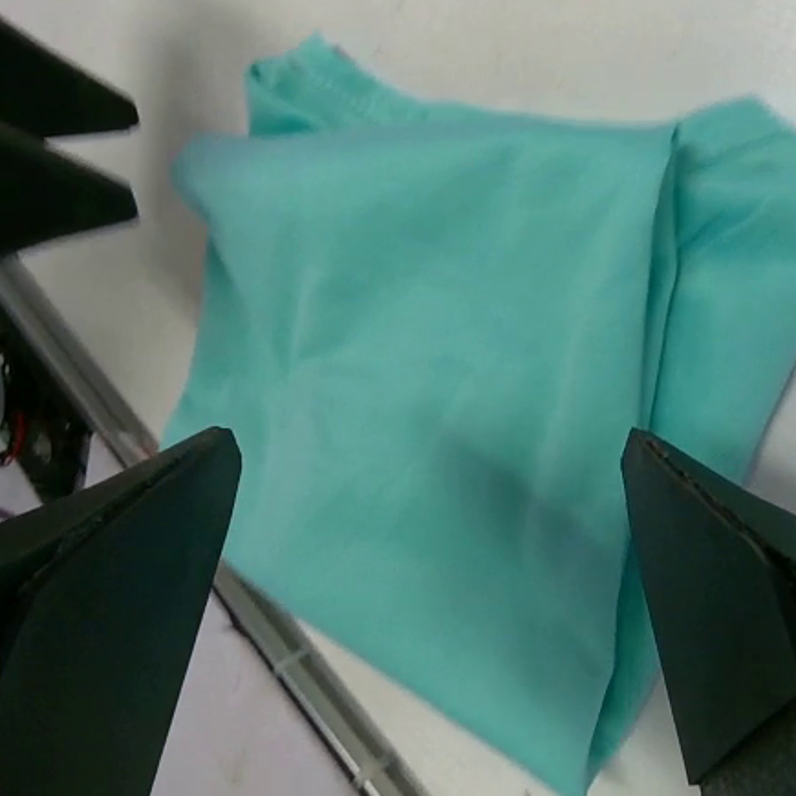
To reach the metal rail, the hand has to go left.
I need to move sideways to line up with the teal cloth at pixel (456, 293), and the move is 5 mm right.
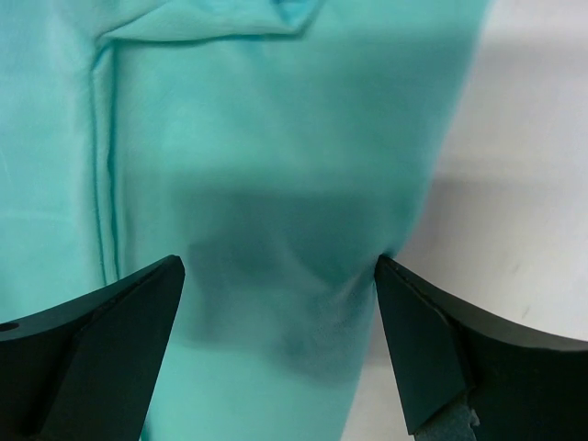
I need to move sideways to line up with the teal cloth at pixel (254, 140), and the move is 9 mm left.
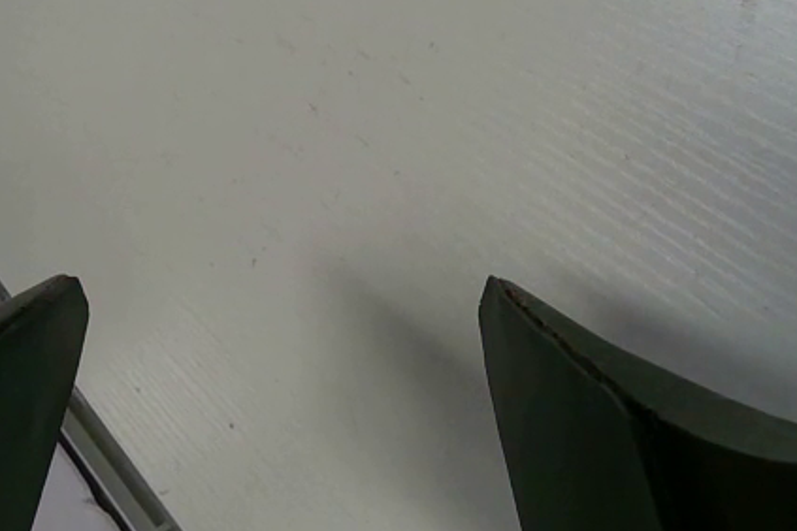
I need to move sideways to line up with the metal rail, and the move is 87 mm left.
